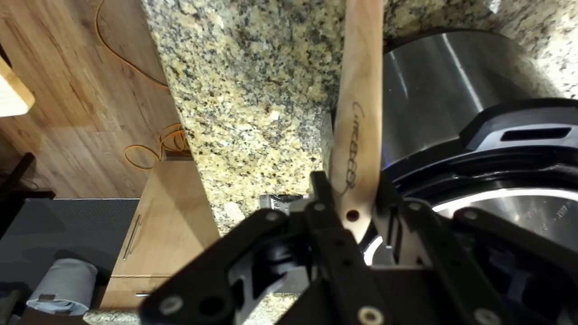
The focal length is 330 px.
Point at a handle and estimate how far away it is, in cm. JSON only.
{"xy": [356, 154], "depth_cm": 14.6}
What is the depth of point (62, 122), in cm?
165.0
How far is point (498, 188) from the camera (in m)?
0.225
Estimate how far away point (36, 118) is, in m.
1.639
